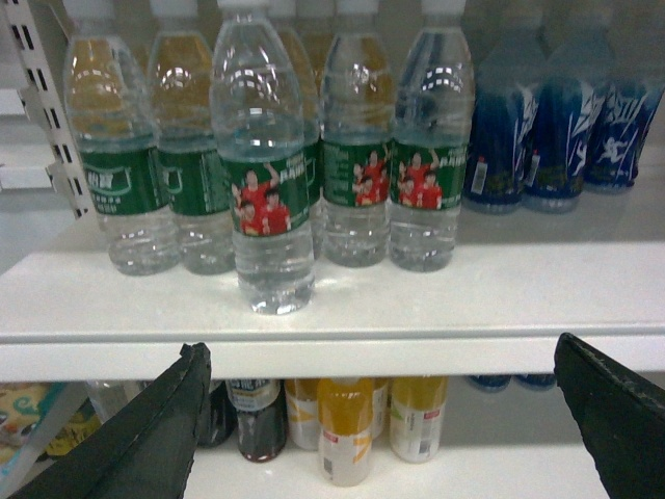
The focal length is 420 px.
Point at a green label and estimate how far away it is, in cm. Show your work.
Position in the image: (123, 179)
Edges: (88, 185), (158, 180)
Size in pixels = sqrt((158 - 88)^2 + (185 - 180)^2) = 70 px
Real size ≈ 5.5 cm
Depth = focal length * real size / size in pixels = 420 * 5.5 / 70 = 33.0 cm
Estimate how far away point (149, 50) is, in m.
0.340
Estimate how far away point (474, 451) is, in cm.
54.4
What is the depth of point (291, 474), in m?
0.513
